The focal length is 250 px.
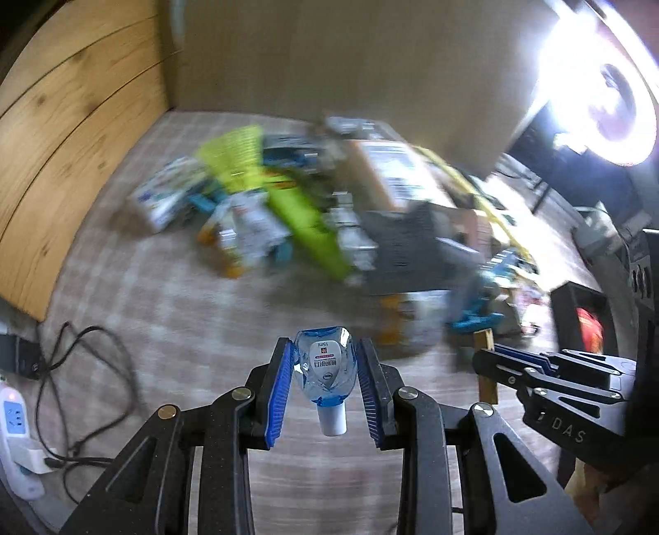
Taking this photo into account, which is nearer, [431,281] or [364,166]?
[431,281]

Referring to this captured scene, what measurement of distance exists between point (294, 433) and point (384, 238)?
0.17m

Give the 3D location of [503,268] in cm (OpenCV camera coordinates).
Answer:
(18.7, -0.9, 21.9)

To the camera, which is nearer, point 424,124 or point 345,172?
point 345,172

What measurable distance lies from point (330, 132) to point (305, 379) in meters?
0.32

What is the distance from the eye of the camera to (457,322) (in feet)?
0.70

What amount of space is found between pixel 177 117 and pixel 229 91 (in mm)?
90

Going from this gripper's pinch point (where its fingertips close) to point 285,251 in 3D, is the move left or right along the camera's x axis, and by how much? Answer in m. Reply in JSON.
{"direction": "left", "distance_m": 0.033}

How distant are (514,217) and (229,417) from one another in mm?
496

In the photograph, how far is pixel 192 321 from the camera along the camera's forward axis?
0.593 feet

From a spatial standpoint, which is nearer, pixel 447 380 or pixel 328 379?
pixel 328 379

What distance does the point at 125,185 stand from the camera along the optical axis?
0.22m

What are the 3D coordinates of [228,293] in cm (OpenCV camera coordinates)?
(-7.9, 1.4, 19.7)

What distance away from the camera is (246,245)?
7.91 inches

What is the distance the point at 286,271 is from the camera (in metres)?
0.22

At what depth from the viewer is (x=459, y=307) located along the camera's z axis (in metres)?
0.20

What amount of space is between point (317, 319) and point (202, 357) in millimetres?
97

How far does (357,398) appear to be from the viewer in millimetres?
184

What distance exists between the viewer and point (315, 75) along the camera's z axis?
0.27 meters

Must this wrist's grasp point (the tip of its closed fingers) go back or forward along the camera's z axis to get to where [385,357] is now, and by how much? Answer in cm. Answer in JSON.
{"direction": "forward", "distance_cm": 6.9}

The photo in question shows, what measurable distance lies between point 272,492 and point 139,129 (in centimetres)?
44.7

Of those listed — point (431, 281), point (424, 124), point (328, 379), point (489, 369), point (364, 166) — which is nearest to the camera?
point (328, 379)

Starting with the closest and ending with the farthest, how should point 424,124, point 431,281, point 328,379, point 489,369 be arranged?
point 328,379
point 489,369
point 431,281
point 424,124

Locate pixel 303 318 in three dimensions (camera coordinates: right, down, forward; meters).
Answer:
(-0.017, 0.034, 0.203)

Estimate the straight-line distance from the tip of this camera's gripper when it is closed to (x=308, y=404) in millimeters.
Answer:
77

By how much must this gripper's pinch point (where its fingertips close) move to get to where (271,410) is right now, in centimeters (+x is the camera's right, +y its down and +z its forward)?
(-1.7, 0.8, -5.8)

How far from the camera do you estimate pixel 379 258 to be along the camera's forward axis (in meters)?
0.19
